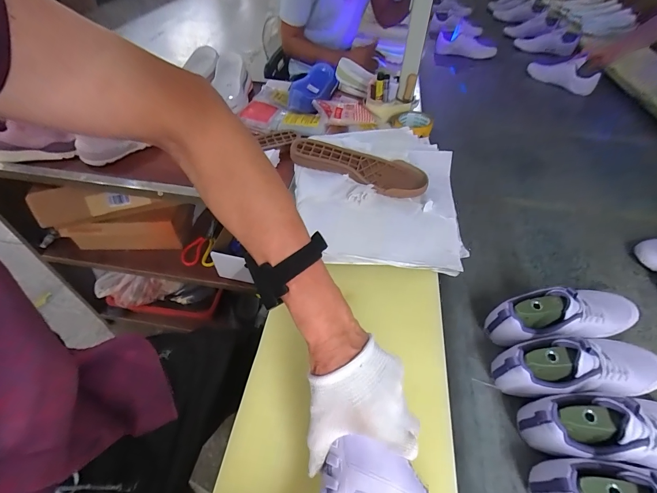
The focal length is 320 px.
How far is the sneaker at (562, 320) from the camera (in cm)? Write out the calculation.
Edges: (484, 322), (638, 308)
Real size parallel to the image plane: about 25.4 cm
Size in the image = sqrt((638 - 484)^2 + (322 - 308)^2) = 155 px
Distance = focal length * real size / size in the image = 320 * 25.4 / 155 = 52.4 cm
